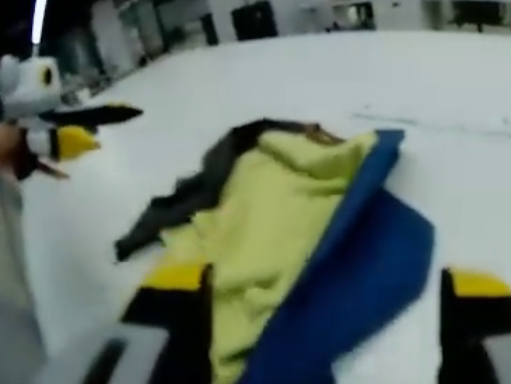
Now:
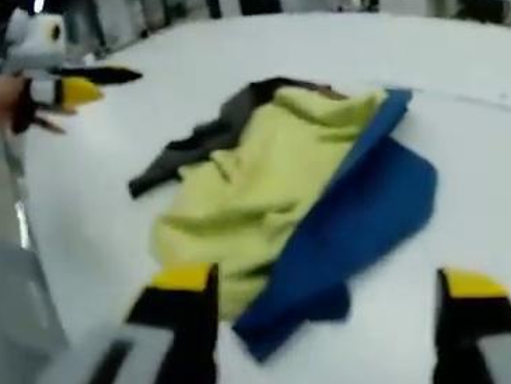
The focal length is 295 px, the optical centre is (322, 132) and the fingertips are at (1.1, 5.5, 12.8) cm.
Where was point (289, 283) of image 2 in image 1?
[271, 366]
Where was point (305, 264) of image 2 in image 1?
[289, 344]
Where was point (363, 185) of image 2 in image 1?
[351, 250]
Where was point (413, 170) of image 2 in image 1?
[406, 228]
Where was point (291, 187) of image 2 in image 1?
[274, 255]
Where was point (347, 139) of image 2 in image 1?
[335, 193]
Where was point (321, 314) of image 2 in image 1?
out of view
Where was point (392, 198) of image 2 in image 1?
[382, 266]
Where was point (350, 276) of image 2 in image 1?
[336, 359]
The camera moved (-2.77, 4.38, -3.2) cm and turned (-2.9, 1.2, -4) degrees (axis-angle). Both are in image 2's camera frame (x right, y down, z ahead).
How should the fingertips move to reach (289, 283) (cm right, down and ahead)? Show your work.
Same point in image 1: (271, 366)
Lens distortion: too large to triangulate
Depth by eye ≈ 18.5 cm
Right of the camera ≈ -2.3 cm
Down from the camera ≈ 10.5 cm
From the fingertips = (right, down, depth) - fingertips = (-2.3, 10.5, 18.5) - (1.1, 5.5, 12.8) = (-3.4, 5.0, 5.7) cm
Between the fingers? no
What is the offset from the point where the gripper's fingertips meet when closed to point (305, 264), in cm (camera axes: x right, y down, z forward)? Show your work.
Same point in image 1: (289, 344)
Lens distortion: too large to triangulate
Depth by eye ≈ 20.2 cm
Right of the camera ≈ -1.2 cm
Down from the camera ≈ 9.7 cm
From the fingertips = (right, down, depth) - fingertips = (-1.2, 9.7, 20.2) - (1.1, 5.5, 12.8) = (-2.3, 4.2, 7.4) cm
Between the fingers? no
